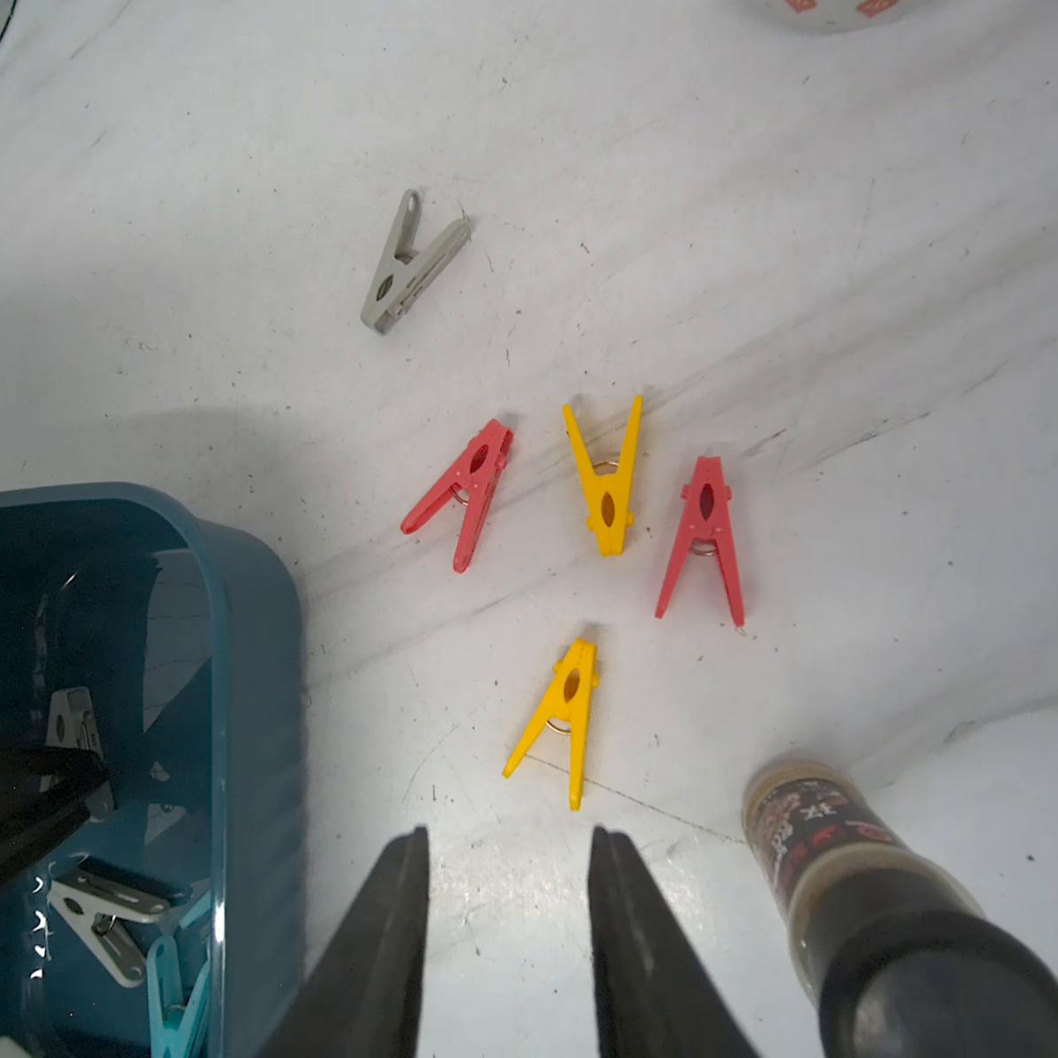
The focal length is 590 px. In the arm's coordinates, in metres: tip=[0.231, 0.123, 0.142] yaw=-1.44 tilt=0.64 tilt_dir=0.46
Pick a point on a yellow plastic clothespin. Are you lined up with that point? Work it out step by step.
Yellow plastic clothespin: pixel (574, 674)
Going straight down, the gripper lands at: (597, 725)
Offset right in the picture ≈ -0.008 m
Offset up in the picture ≈ 0.018 m
Picture right, in the arm's axes = (cos(yaw), sin(yaw)) = (cos(-1.44), sin(-1.44)) = (0.130, -0.991)
Picture up, in the arm's axes = (-sin(yaw), cos(yaw)) = (0.991, 0.130)
Move = offset right · picture right + offset up · picture up = -0.008 · (0.130, -0.991) + 0.018 · (0.991, 0.130) = (0.017, 0.010) m
New position = tip + move = (0.231, 0.123) + (0.017, 0.010) = (0.248, 0.133) m
Distance to move = √(0.017² + 0.010²) = 0.01972 m
Lined up (within 0.02 m)? 0.01972 < 0.02, so yes
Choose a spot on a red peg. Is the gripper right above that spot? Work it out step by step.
Red peg: pixel (704, 526)
Going straight down, the gripper lands at: (597, 725)
Offset right in the picture ≈ 0.039 m
Offset up in the picture ≈ 0.067 m
Picture right, in the arm's axes = (cos(yaw), sin(yaw)) = (cos(-1.44), sin(-1.44)) = (0.130, -0.991)
Picture up, in the arm's axes = (-sin(yaw), cos(yaw)) = (0.991, 0.130)
Move = offset right · picture right + offset up · picture up = 0.039 · (0.130, -0.991) + 0.067 · (0.991, 0.130) = (0.071, -0.030) m
New position = tip + move = (0.231, 0.123) + (0.071, -0.030) = (0.302, 0.093) m
Distance to move = √(0.071² + (-0.030)²) = 0.077 m
Lined up (within 0.02 m)? 0.077 ≥ 0.02, so no
